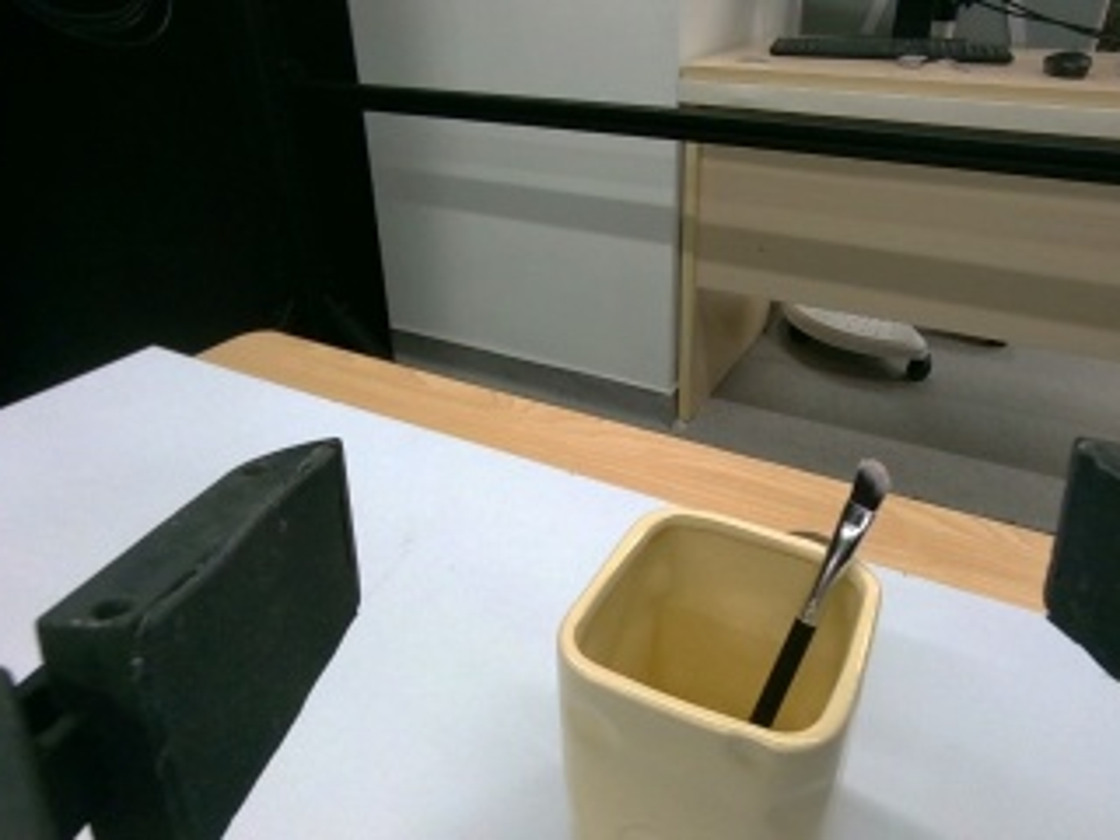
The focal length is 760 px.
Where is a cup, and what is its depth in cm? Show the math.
Pixel: (680, 775)
Opposite edges: (561, 675), (862, 675)
Size in pixels = 862 − 561 = 301 px
True size ≈ 8.0 cm
Distance from the camera = focal length × true size / size in pixels = 760 × 8.0 / 301 = 20.2 cm
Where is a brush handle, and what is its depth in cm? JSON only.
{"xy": [792, 649], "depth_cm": 23.9}
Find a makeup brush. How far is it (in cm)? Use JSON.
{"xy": [869, 481], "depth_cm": 23.0}
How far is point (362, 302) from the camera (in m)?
1.648
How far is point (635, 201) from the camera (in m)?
1.522
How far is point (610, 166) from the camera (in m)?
1.512
